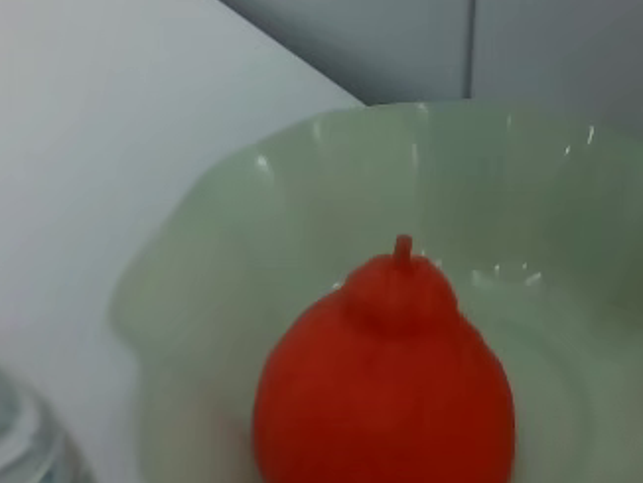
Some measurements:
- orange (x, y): (387, 401)
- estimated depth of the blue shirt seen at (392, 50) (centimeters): not in frame
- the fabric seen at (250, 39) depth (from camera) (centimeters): not in the image
